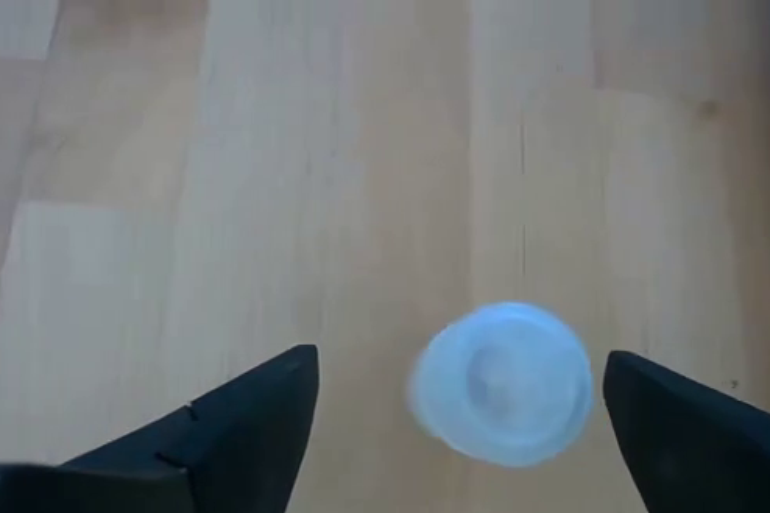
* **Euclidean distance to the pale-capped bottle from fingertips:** 15 millimetres
